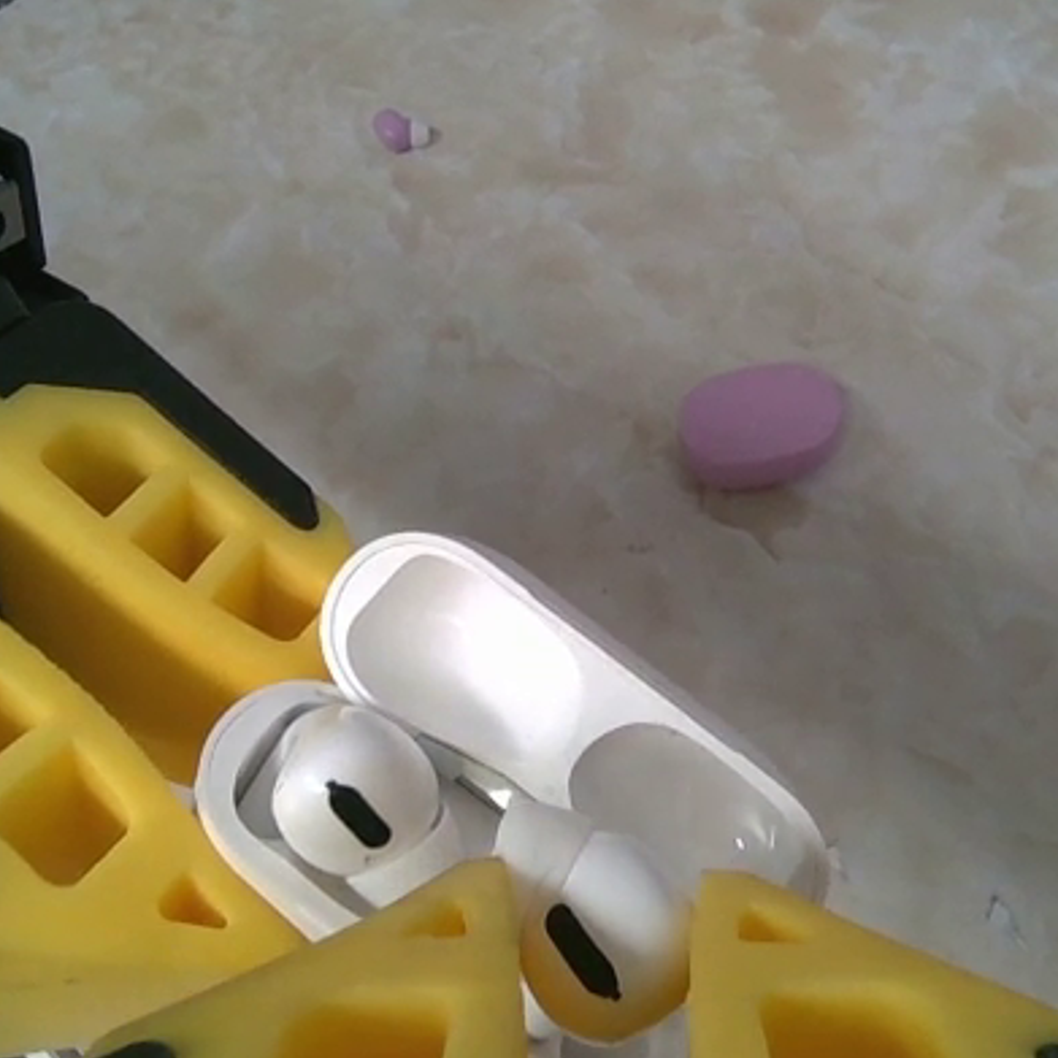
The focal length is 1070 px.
In a coordinate system for this image where y increases upward, would the tiny whitish curved plastic earbud located at (361, 788) get a higher y value than the pink disc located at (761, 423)?
Answer:
no
Keeping the tiny whitish curved plastic earbud located at (361, 788) visible while masking the pink disc, from which side of the image should a card slide in: right or left?
Answer:
right
If the pink disc were spun around to face directly toward the tiny whitish curved plastic earbud located at (361, 788), which side of the picture would it be facing, left or right?
Answer:
left
If a lid made to fit the tiny whitish curved plastic earbud located at (361, 788) were put over the pink disc, would it be too small?
Answer:
yes
If someone claimed the tiny whitish curved plastic earbud located at (361, 788) is smaller than the pink disc, would they be in error?
Answer:
no
